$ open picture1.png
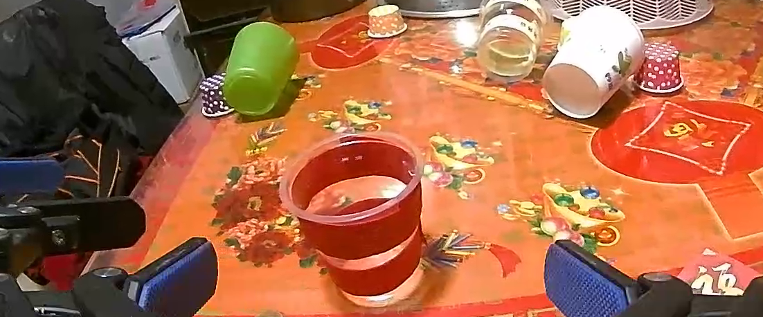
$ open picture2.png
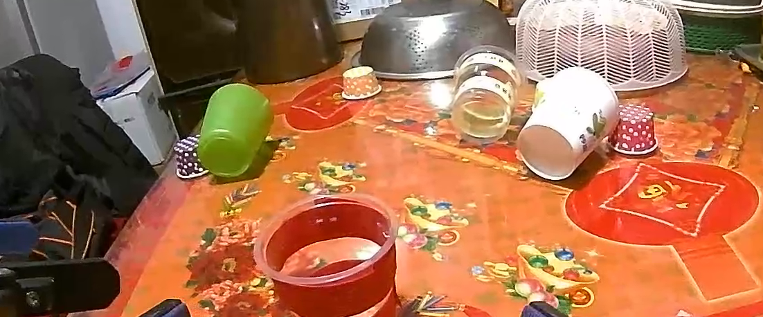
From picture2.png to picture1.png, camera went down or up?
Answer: down
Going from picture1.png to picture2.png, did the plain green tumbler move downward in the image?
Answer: yes
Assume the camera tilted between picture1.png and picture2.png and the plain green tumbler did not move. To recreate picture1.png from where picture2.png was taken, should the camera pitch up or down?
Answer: down
